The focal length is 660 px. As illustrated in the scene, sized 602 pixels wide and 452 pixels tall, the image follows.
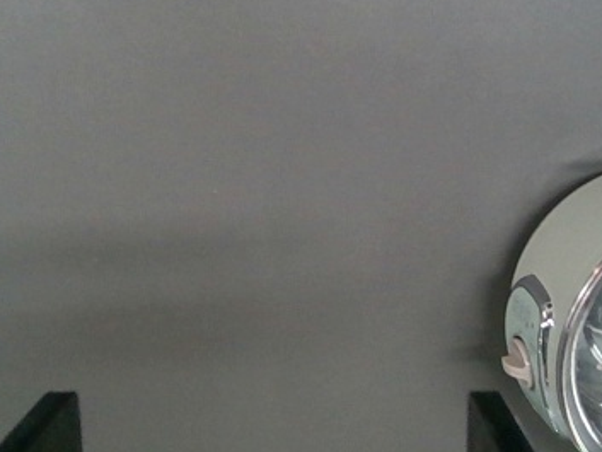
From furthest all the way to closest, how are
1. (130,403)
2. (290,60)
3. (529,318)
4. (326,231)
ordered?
(130,403) → (326,231) → (290,60) → (529,318)

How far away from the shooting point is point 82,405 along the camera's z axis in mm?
627

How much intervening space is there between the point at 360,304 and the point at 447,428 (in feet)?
0.488

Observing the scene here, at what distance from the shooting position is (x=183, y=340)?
0.607m

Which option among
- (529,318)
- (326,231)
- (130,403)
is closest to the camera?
(529,318)

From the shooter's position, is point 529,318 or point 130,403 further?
point 130,403

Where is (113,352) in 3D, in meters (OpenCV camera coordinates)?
(-0.171, 0.115, 0.611)

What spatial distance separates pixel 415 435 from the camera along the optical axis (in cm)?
62.8

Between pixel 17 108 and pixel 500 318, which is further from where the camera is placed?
pixel 500 318

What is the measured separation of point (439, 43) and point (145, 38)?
0.241 m

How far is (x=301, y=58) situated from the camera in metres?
0.537

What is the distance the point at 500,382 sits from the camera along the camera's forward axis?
611 millimetres

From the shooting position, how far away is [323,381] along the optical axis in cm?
61.5

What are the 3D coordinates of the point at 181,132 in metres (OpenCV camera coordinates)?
(-0.101, -0.080, 0.555)

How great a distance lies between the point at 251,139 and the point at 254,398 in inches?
9.49

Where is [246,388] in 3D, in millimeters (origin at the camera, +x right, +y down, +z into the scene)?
(-50, 148, 618)

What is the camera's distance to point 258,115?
0.550 meters

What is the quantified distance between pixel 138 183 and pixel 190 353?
16.3 cm

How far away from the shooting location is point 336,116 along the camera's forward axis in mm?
549

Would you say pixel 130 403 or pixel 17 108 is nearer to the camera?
pixel 17 108

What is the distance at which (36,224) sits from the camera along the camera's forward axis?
1.904 ft

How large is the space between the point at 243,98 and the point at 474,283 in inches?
10.21

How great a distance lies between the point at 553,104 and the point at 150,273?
375mm
